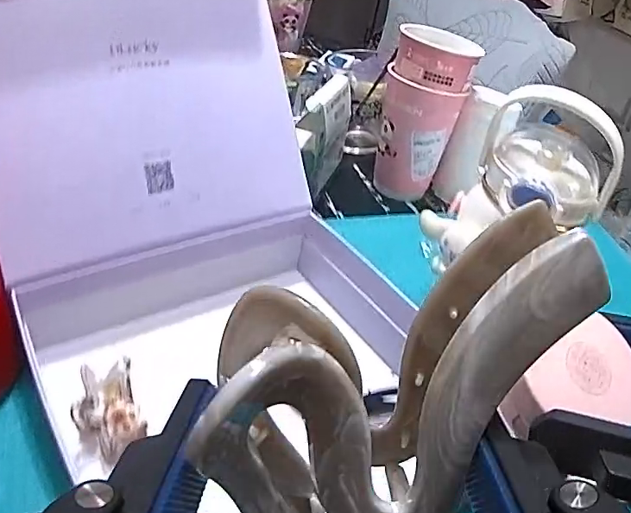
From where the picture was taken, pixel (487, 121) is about 50.8 cm away.
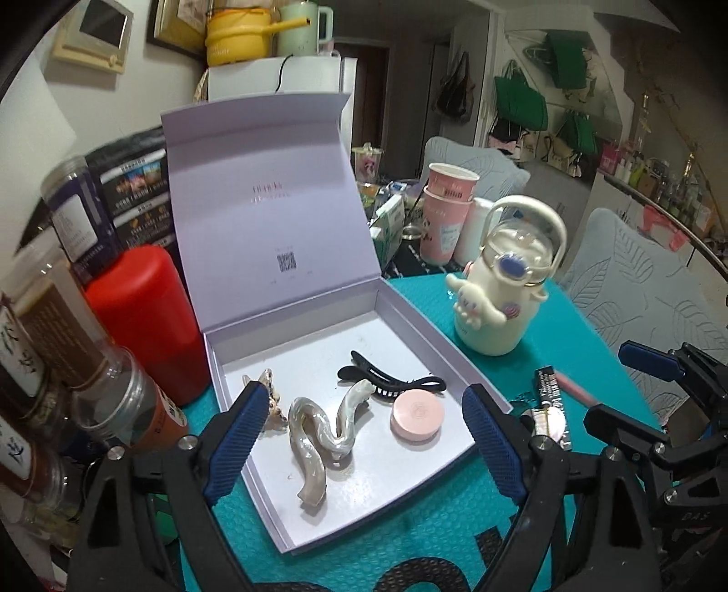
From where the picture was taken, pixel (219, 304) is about 26.0 cm away.
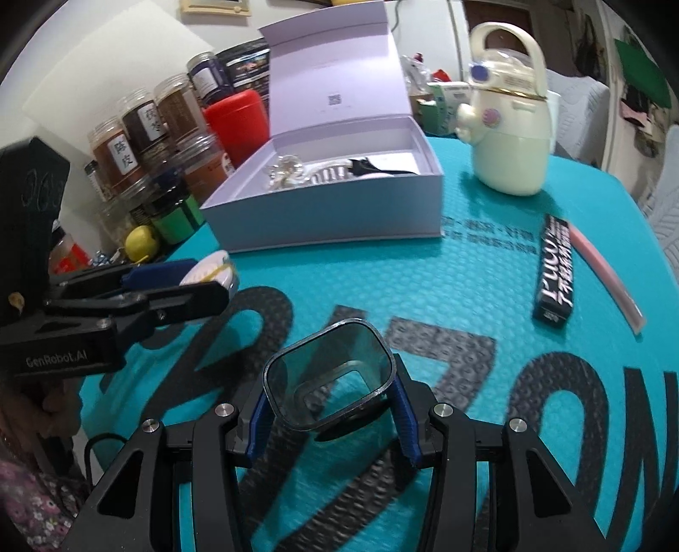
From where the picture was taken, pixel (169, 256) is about 30.0 cm away.
